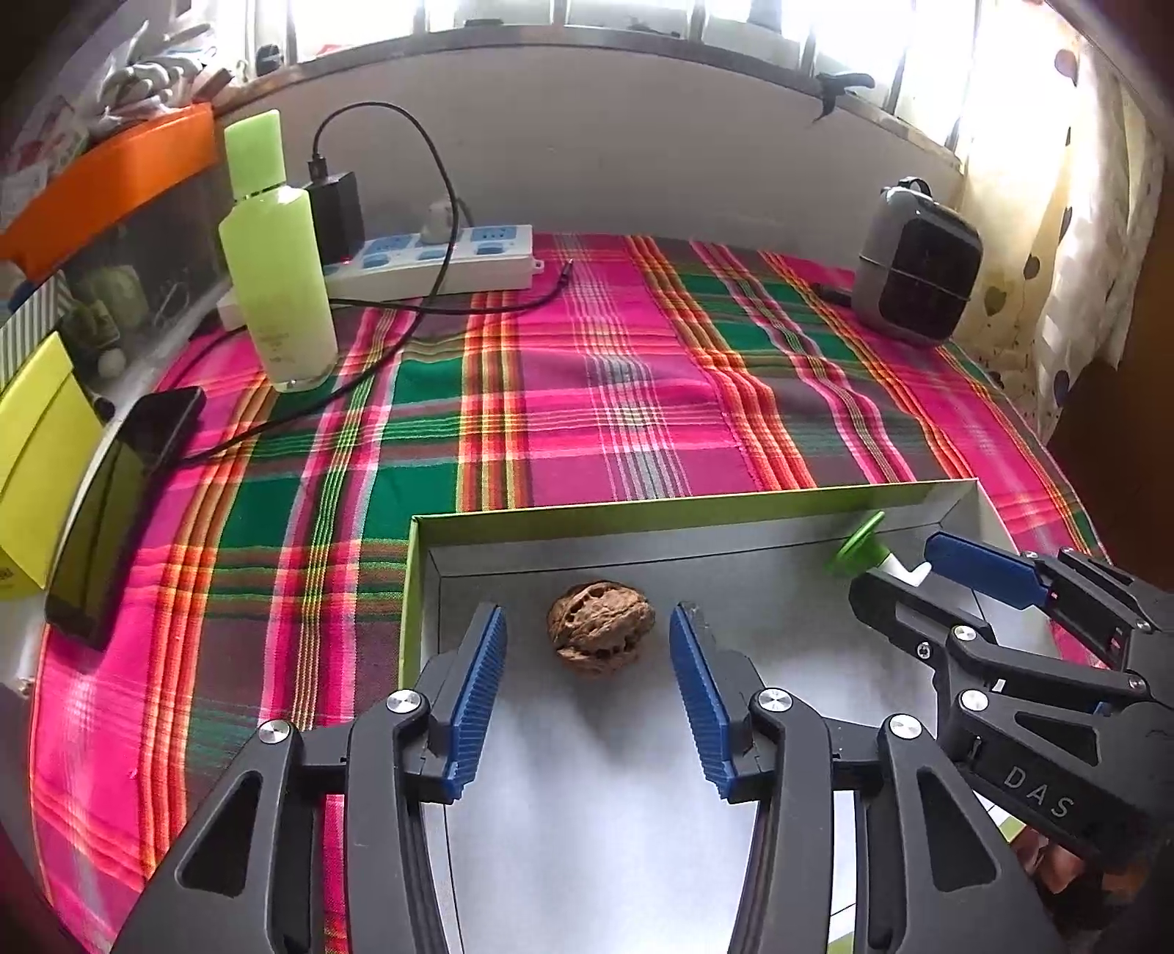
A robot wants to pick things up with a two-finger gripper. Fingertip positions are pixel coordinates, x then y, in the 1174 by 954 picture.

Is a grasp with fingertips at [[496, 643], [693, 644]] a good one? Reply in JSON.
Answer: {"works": true}

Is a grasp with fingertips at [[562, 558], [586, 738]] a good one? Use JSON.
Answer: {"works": false, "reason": "blocked"}

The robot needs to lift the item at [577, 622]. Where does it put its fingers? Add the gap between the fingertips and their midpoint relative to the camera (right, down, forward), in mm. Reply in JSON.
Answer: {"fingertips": [[509, 638], [680, 631]], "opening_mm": 54, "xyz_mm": [3, 42, 135]}

